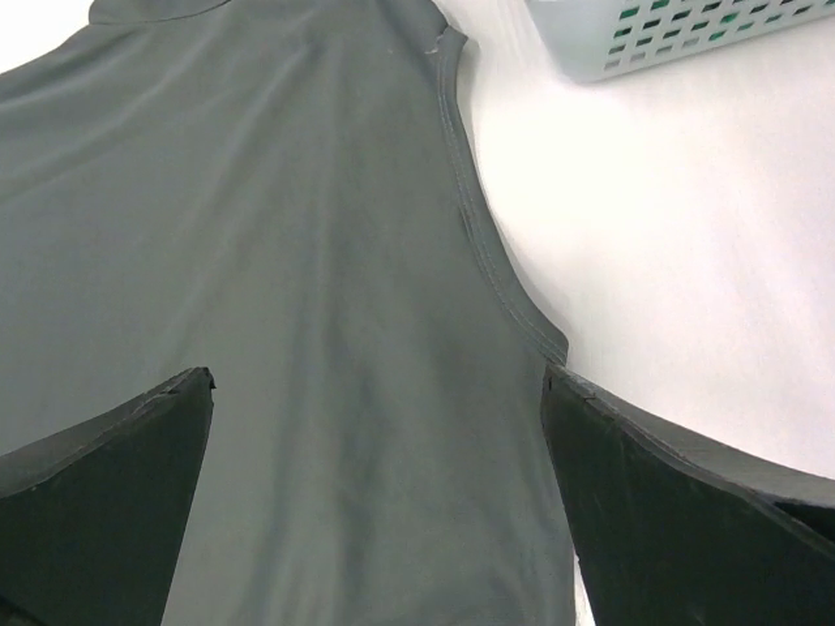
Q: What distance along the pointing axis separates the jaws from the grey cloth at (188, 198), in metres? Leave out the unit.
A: 0.170
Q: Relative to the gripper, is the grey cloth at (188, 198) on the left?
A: yes
